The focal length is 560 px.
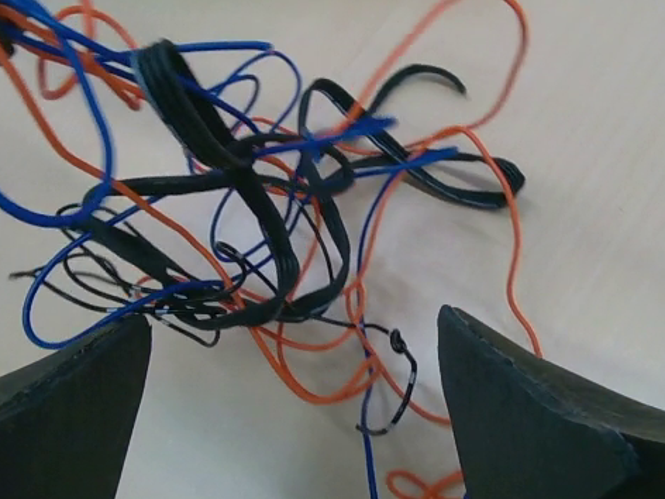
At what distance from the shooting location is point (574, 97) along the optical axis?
228 millimetres

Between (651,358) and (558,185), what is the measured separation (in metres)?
0.07

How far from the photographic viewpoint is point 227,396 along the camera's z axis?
0.716 ft

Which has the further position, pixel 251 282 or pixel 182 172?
pixel 182 172

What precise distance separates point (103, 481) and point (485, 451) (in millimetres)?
79

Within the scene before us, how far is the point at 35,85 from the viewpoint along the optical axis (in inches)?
12.28

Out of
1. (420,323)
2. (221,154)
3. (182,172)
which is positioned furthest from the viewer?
(182,172)

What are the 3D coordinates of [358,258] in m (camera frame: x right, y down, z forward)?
(0.010, 0.004, 0.225)

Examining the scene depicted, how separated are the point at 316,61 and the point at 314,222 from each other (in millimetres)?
85

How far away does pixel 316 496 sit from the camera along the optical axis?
0.20 metres

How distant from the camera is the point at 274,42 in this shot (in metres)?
0.28

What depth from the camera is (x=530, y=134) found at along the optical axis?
0.23 metres

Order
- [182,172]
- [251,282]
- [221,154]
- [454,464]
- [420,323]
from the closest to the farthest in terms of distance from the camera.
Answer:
[221,154] → [454,464] → [420,323] → [251,282] → [182,172]

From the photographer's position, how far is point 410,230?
0.23 meters

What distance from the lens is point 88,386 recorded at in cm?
10.6

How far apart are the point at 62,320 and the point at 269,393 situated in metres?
0.11

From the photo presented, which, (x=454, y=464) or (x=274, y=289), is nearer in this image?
(x=454, y=464)

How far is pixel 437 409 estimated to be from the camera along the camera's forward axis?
0.20 m

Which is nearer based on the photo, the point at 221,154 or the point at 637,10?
the point at 221,154

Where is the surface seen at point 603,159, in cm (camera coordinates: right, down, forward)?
(10.3, -3.4, 21.5)

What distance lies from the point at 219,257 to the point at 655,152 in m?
0.18

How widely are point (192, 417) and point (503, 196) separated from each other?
0.492 feet

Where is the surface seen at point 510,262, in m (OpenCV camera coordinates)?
(0.066, 0.005, 0.210)
